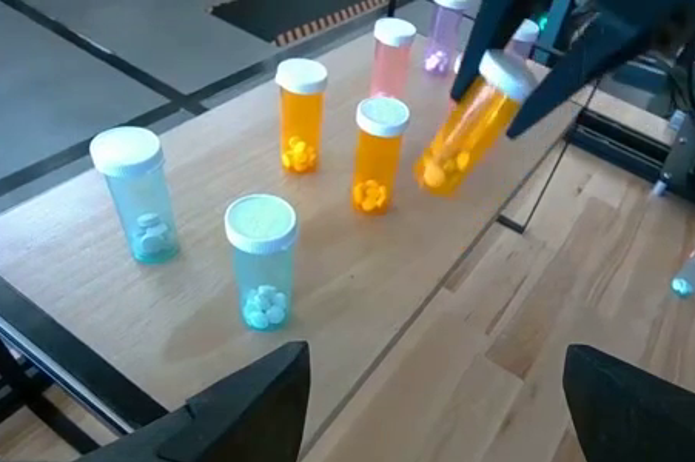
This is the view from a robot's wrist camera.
Gripper yanks the white cap near (301, 74) sideways, camera view: which way does it go, left or right?
a) right
b) left
a) right
Seen from the wrist camera, should the robot steer its gripper right or left to approach the white cap near (301, 74)?
a) left
b) right
a) left
